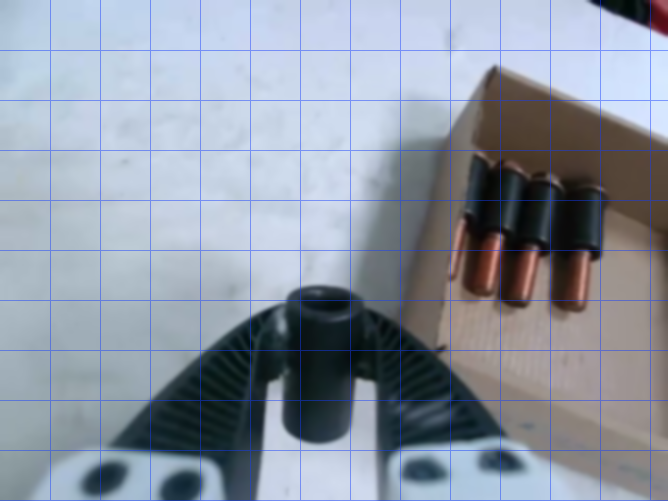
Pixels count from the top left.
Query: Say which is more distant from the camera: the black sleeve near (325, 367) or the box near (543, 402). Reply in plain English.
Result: My answer is the box.
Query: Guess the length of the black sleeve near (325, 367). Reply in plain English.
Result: Estimated 43 mm.
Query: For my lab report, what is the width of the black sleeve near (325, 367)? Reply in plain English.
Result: It's about 19 mm across.
